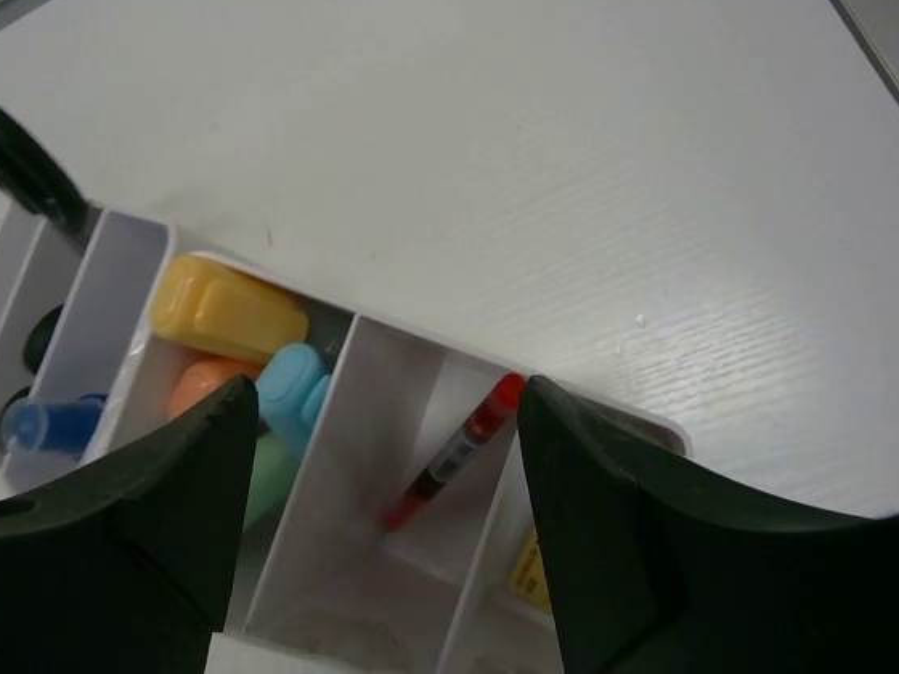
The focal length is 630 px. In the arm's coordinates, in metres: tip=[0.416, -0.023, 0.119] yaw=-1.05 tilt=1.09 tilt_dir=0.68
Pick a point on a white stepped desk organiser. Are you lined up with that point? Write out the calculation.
White stepped desk organiser: pixel (333, 586)
Spot straight below the gripper: (482, 412)
Offset right in the picture: about -0.045 m
Offset up in the picture: about -0.060 m
Picture right, in the arm's axes = (cos(yaw), sin(yaw)) = (cos(-1.05), sin(-1.05)) = (0.498, -0.867)
Picture up, in the arm's axes = (-sin(yaw), cos(yaw)) = (0.867, 0.498)
Move = offset right * picture right + offset up * picture up = -0.045 * (0.498, -0.867) + (-0.060) * (0.867, 0.498) = (-0.074, 0.009) m
Goal = tip + move = (0.416, -0.023) + (-0.074, 0.009) = (0.342, -0.014) m
Length of the move = sqrt((-0.074)^2 + 0.009^2) = 0.075 m
Lined up (within 0.02 m)? 0.075 >= 0.02, so no
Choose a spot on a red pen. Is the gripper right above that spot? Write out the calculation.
Red pen: pixel (501, 405)
Spot straight below the gripper: (482, 412)
Offset right in the picture: about 0.020 m
Offset up in the picture: about -0.001 m
Picture right, in the arm's axes = (cos(yaw), sin(yaw)) = (cos(-1.05), sin(-1.05)) = (0.498, -0.867)
Picture up, in the arm's axes = (-sin(yaw), cos(yaw)) = (0.867, 0.498)
Move = offset right * picture right + offset up * picture up = 0.020 * (0.498, -0.867) + (-0.001) * (0.867, 0.498) = (0.009, -0.018) m
Goal = tip + move = (0.416, -0.023) + (0.009, -0.018) = (0.425, -0.041) m
Length of the move = sqrt(0.009^2 + (-0.018)^2) = 0.02012 m
Lined up (within 0.02 m)? 0.02012 >= 0.02, so no
